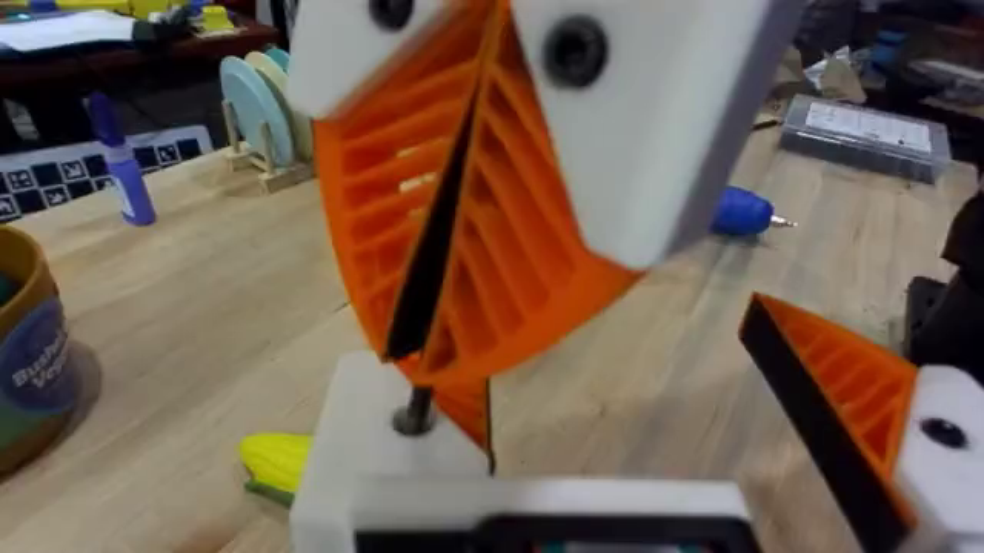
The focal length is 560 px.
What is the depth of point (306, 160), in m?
0.60
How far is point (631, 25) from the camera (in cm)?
9.1
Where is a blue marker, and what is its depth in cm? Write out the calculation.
Location: (125, 168)
Edges: (97, 93), (142, 225)
Size in the image = √((142 - 97)² + (225 - 93)²) = 139 px
Actual size ≈ 11.8 cm
Distance from the camera = focal length · actual size / size in the image = 560 · 11.8 / 139 = 47.5 cm
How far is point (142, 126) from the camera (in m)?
1.39
